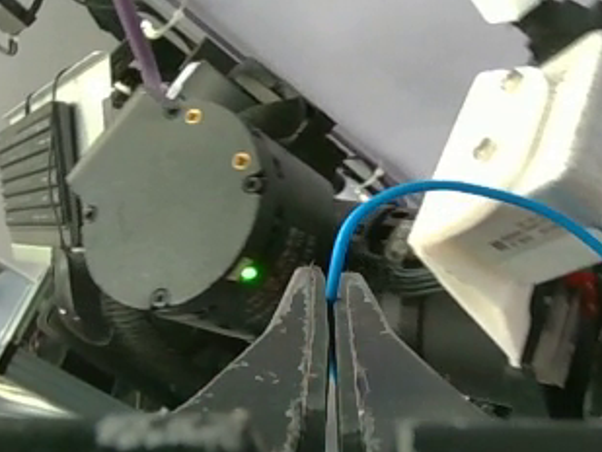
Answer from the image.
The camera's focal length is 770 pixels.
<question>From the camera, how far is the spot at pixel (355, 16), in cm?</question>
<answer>68 cm</answer>
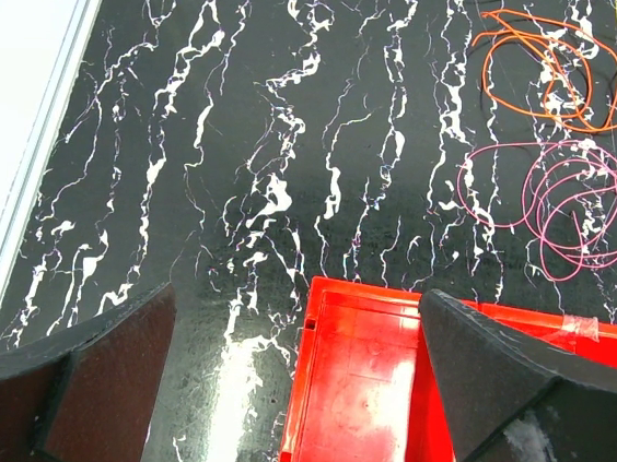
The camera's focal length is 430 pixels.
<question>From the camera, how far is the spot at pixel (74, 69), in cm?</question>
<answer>46 cm</answer>
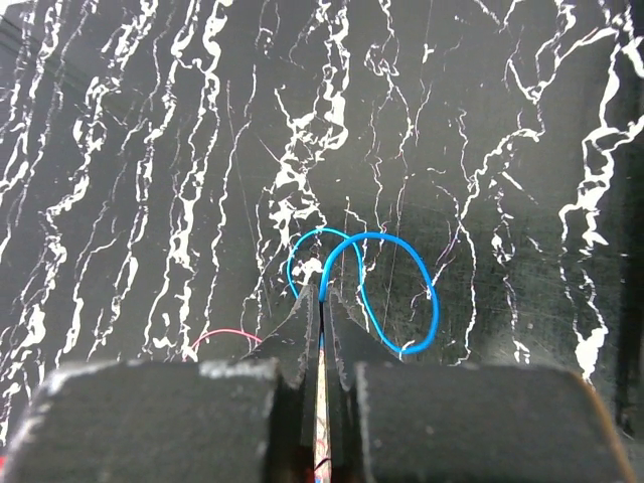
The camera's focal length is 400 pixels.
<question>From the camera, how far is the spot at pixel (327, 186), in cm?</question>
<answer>32 cm</answer>
